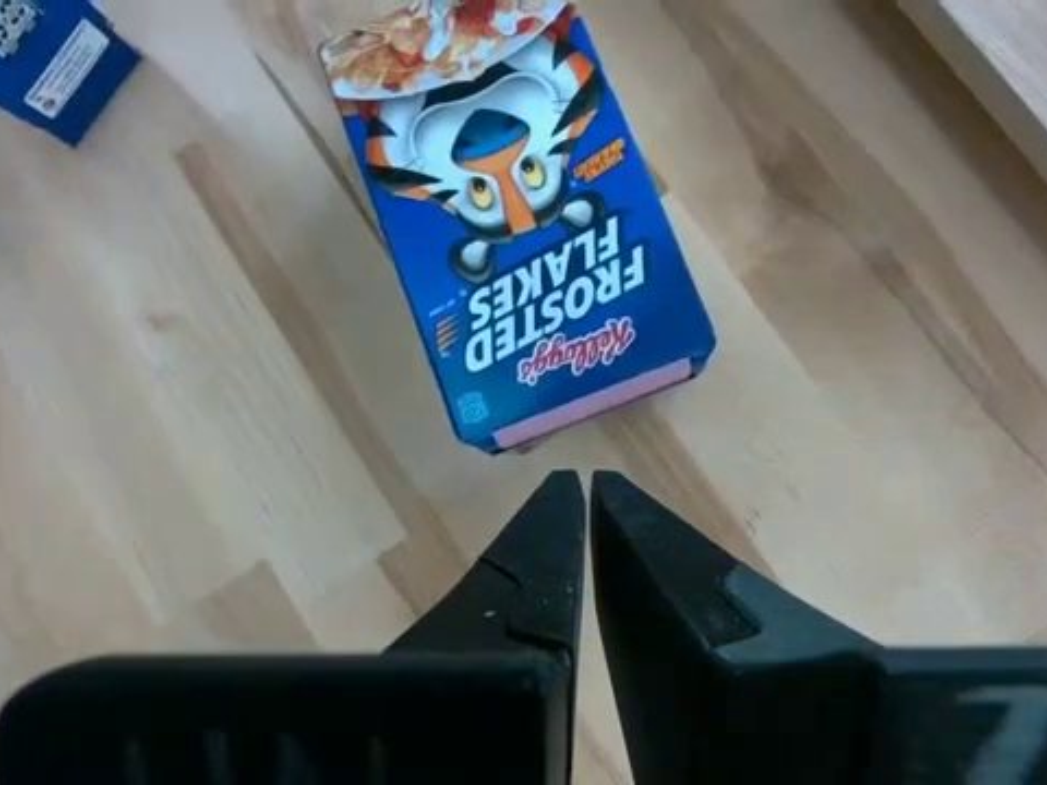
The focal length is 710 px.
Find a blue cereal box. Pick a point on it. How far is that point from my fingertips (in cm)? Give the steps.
Where the fingertips would meet: at (598, 510), depth ≈ 10.9 cm
Blue cereal box: at (561, 317), depth ≈ 18.3 cm
Ahead = object depth − fingertip depth = 18.3 − 10.9 = 7.4 cm
Right of the fingertips ≈ -0.2 cm
Down from the fingertips ≈ -3.7 cm
Straight-line distance = √(ahead² + right² + down²) = √(7.4² + (-0.2)² + (-3.7)²) = 8.3 cm
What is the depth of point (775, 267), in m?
0.221
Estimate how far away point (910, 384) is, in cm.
21.4
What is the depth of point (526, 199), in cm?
18.7
